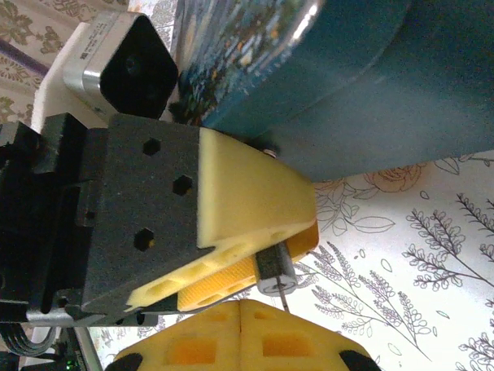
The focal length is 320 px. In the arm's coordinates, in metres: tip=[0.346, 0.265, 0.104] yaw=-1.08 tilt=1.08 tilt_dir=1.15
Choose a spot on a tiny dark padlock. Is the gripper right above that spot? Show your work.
Tiny dark padlock: at (276, 267)
Where the gripper would land: (381, 309)
Offset right in the picture ≈ 0.009 m (measured in the arm's xy plane; from this camera angle, the point appears left of the landing spot)
Offset up in the picture ≈ 0.013 m
Picture right, in the arm's axes = (cos(yaw), sin(yaw)) = (cos(-1.08), sin(-1.08)) = (0.471, -0.882)
Picture up, in the arm's axes = (-sin(yaw), cos(yaw)) = (0.882, 0.471)
Move = offset right × picture right + offset up × picture up = 0.009 × (0.471, -0.882) + 0.013 × (0.882, 0.471) = (0.016, -0.002) m
Goal = tip + move = (0.346, 0.265) + (0.016, -0.002) = (0.362, 0.263) m
Distance to move = √(0.016² + (-0.002)²) = 0.016 m
Lined up (within 0.02 m)? 0.016 < 0.02, so yes
